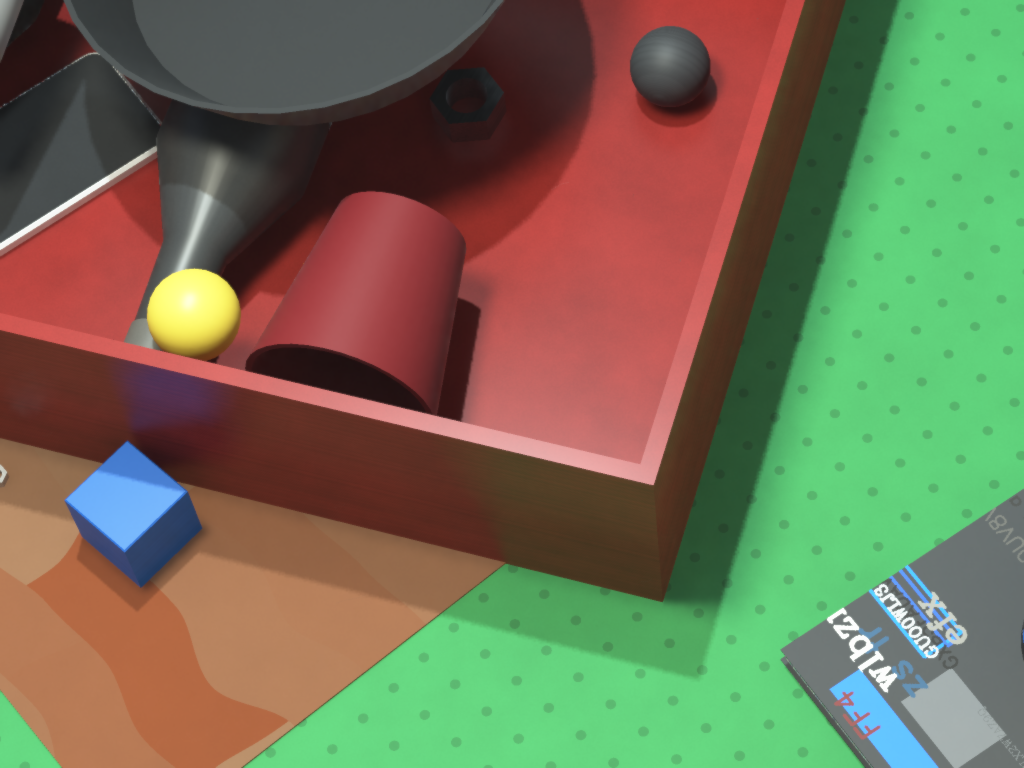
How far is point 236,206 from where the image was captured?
1.38 m

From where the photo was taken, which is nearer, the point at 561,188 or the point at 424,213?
the point at 424,213

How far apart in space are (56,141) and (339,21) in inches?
6.70

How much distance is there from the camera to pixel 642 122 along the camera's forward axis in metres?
1.45

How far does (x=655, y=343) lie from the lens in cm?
138.5

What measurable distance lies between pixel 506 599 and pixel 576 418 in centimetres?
9.6

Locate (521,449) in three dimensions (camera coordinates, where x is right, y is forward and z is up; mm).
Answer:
(4, 1232, -28)

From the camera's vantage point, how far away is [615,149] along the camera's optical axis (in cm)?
143.9

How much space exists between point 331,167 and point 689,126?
179mm

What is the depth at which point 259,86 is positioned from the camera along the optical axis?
4.510ft

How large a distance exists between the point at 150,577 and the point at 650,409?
24.6 centimetres

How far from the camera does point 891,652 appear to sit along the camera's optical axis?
1.29 m

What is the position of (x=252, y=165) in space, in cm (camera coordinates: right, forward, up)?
(-12.2, 137.5, 10.3)

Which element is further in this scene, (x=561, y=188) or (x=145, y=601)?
(x=561, y=188)

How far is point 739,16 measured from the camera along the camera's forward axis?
1471 mm

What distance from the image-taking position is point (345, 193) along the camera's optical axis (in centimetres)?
143.9
